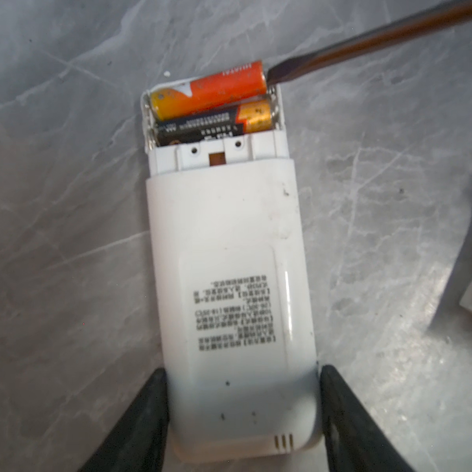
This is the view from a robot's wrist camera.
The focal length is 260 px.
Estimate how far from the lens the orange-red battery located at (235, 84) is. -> Roughly 3.7 inches.
